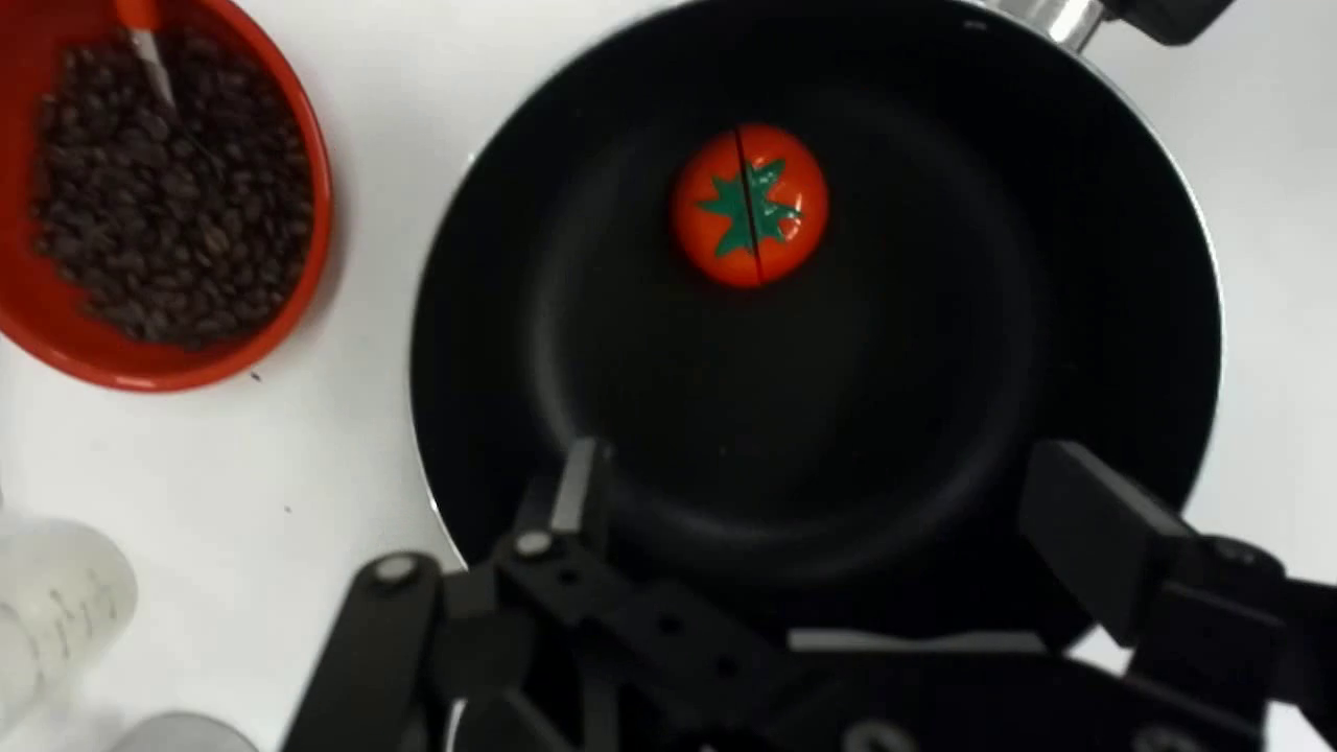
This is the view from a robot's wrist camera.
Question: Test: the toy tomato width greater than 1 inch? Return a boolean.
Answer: True

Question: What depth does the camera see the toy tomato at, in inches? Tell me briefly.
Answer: 11.4 inches, roughly.

